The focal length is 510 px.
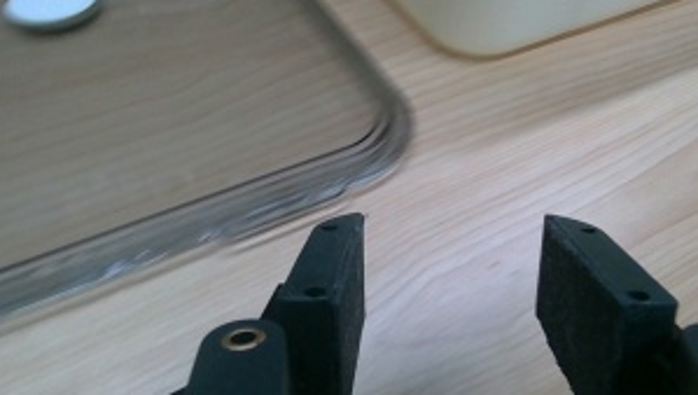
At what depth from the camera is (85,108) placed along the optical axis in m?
0.198

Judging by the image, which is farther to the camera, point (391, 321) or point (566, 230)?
point (391, 321)

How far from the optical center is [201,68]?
0.210 m

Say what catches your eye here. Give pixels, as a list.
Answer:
- clear lid (120, 143)

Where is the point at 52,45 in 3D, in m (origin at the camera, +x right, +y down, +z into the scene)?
(-0.120, -0.062, 0.224)

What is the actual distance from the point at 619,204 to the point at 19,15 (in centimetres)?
24.9

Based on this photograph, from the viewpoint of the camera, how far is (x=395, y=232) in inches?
6.09

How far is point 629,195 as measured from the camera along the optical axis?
0.158 m

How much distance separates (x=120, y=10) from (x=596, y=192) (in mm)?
214

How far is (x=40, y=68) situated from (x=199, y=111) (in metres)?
0.071

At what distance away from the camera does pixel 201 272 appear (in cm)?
14.9

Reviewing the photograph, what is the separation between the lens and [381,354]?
5.10 inches

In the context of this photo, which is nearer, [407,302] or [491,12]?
[407,302]

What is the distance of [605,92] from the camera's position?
19.2 cm

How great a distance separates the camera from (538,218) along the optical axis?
0.154 metres

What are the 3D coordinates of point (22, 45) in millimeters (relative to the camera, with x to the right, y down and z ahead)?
(-132, -61, 225)

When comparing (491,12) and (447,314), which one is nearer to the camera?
(447,314)

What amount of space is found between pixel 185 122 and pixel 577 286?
0.498 ft
